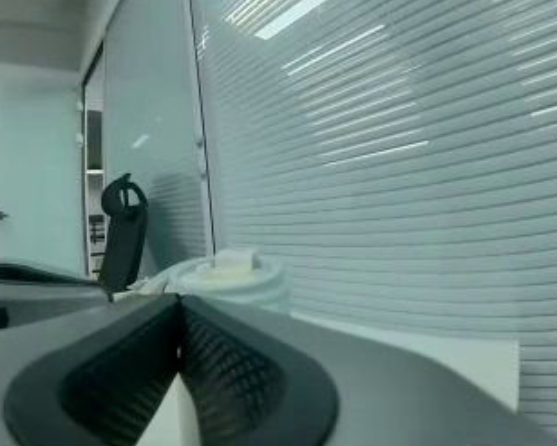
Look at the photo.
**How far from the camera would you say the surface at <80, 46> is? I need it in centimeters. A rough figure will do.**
188 centimeters.

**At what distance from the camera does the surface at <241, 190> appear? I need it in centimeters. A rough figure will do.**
71 centimeters.

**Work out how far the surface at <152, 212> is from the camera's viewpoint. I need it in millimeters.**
1050 millimeters.

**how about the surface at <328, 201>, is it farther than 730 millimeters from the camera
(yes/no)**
No.

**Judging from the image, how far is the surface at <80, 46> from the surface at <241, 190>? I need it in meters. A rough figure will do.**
2.78 meters.

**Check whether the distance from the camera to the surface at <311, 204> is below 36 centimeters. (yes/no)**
No.

